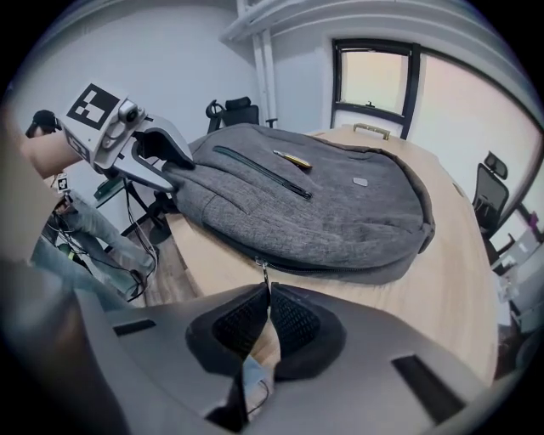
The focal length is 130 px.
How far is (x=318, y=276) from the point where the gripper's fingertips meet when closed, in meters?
0.057

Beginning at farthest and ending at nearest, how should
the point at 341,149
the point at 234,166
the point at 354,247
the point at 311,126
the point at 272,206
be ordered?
the point at 311,126, the point at 341,149, the point at 234,166, the point at 272,206, the point at 354,247

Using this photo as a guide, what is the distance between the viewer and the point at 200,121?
122.4 centimetres

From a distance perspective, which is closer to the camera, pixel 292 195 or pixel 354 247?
pixel 354 247

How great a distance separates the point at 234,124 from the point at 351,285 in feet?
6.420

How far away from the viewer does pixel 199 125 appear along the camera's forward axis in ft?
4.102

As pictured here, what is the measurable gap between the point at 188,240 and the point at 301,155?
0.253 meters

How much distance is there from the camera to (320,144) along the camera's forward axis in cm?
26.2

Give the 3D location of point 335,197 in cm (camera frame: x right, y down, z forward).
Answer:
(8.2, -3.1, 15.5)

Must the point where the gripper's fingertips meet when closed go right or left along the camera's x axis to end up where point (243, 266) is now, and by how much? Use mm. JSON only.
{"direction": "left", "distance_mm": 25}

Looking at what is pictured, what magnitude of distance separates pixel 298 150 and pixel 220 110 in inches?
45.51

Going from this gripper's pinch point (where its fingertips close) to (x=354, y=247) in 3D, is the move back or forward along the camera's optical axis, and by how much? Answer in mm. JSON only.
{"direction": "back", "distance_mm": 24}

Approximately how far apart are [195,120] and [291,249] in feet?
6.276

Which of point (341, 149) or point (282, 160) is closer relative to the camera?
point (282, 160)

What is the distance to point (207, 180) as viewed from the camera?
0.146 meters

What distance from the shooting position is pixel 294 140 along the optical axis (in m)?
0.277

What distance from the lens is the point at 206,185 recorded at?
0.140 m

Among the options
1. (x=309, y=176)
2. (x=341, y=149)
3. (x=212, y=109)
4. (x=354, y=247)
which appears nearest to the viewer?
(x=354, y=247)

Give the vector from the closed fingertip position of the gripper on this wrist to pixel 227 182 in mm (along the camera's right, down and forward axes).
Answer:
(-45, -99, 36)

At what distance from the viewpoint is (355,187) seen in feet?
0.530

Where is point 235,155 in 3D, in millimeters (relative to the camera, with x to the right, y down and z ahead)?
(-53, -96, 170)

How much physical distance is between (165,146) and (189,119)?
66.50 inches

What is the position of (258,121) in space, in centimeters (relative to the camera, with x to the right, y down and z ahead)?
(-17.5, -133.3, 146.3)

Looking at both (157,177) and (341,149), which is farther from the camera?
(341,149)

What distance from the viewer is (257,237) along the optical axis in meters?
0.097

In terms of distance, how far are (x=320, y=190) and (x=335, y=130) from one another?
723mm

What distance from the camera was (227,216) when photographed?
11.6 centimetres
